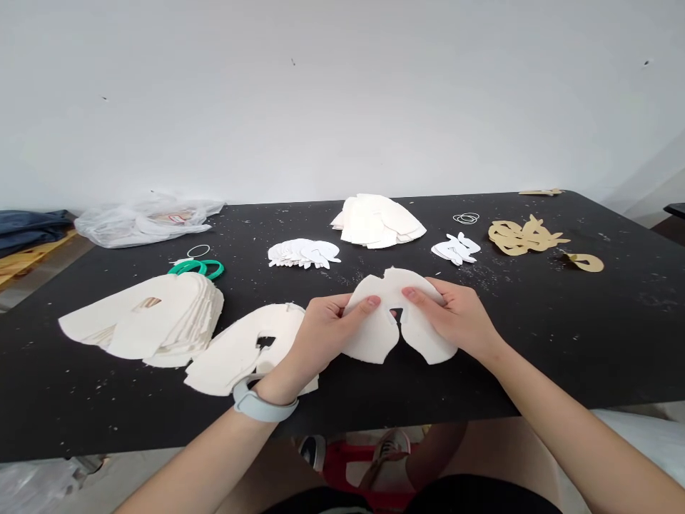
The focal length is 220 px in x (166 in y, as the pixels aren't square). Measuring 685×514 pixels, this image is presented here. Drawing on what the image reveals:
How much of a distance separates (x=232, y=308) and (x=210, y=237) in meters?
0.263

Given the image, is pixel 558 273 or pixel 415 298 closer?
pixel 415 298

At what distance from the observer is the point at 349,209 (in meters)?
0.481

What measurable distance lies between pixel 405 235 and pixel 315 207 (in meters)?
0.283

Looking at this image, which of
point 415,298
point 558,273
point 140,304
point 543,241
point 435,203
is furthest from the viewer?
point 435,203

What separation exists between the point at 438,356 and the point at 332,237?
35.2 centimetres

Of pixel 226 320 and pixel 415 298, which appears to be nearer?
pixel 415 298

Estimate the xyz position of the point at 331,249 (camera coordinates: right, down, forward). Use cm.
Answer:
(-2.0, -1.9, 44.9)

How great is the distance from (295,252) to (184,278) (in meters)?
0.178

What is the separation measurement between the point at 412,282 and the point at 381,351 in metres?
0.108

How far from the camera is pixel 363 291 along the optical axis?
251mm

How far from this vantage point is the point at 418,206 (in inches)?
22.93

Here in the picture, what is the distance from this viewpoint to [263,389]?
0.687 ft

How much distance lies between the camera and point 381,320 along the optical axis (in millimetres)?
251

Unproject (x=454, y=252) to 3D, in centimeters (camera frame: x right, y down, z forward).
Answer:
(22.3, -1.3, 42.4)

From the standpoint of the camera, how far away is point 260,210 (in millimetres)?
614

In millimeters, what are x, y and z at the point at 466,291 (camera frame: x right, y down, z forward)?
(129, 47, 221)

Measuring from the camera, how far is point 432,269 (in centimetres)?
39.7

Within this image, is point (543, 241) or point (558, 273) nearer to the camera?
point (558, 273)

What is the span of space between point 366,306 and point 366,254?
218mm

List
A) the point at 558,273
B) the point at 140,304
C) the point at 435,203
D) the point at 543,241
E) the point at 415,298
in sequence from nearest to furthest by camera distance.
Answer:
the point at 415,298 < the point at 140,304 < the point at 558,273 < the point at 543,241 < the point at 435,203

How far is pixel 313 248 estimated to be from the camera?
0.443 metres

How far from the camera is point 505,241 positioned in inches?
17.27
